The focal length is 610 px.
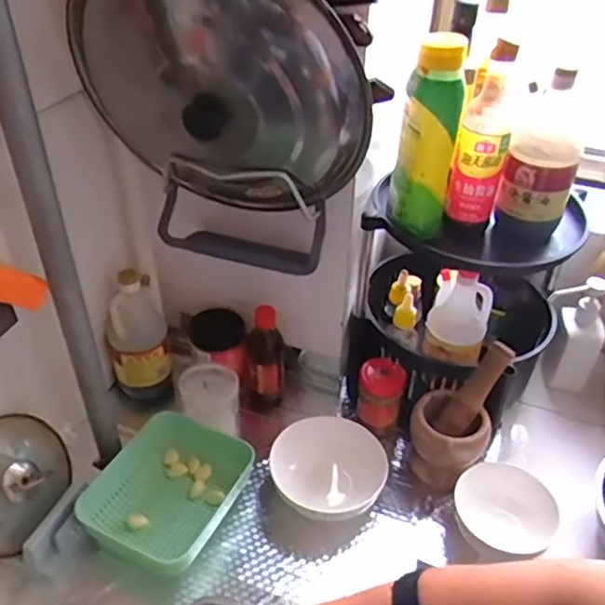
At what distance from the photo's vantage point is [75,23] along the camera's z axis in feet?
2.122

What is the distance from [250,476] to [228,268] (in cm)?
29.7

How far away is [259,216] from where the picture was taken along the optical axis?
2.599 ft

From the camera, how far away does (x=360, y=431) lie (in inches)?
33.27

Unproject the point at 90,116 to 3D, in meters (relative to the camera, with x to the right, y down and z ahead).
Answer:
(-0.262, -0.230, 0.754)

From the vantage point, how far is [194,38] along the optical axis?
2.410 ft

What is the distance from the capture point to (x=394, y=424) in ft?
3.011

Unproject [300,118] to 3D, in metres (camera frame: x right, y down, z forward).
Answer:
(-0.002, -0.191, 0.634)

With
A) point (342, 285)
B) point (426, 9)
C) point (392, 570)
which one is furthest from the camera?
point (426, 9)

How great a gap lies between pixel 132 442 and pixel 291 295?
1.014ft

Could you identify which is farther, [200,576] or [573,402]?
[573,402]

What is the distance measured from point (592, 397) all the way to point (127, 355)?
2.422 ft

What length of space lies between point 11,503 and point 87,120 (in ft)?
1.550

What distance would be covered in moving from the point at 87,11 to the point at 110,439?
53.1cm

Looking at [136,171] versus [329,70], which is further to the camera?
[136,171]

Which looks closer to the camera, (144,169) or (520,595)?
(520,595)

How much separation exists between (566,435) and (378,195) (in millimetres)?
525

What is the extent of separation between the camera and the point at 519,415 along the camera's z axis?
1.004 meters

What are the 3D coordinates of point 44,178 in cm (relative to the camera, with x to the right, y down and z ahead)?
(-25.1, -12.1, 59.3)

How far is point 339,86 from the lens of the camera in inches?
24.02

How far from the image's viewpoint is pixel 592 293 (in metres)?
0.914

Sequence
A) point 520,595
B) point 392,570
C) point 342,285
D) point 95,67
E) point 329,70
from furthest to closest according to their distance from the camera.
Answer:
1. point 342,285
2. point 392,570
3. point 95,67
4. point 329,70
5. point 520,595

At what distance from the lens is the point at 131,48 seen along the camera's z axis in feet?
2.111
